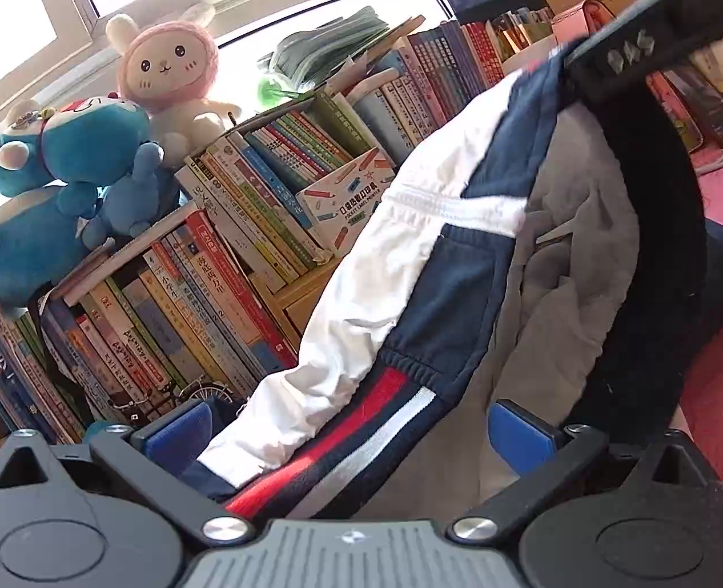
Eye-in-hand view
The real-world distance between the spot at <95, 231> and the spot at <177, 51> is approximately 26.9 centimeters.
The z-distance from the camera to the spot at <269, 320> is 47.8 centimeters.
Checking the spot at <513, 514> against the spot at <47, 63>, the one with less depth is the spot at <513, 514>.
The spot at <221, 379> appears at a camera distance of 49.6 centimeters.
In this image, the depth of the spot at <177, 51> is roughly 47.7 centimeters.
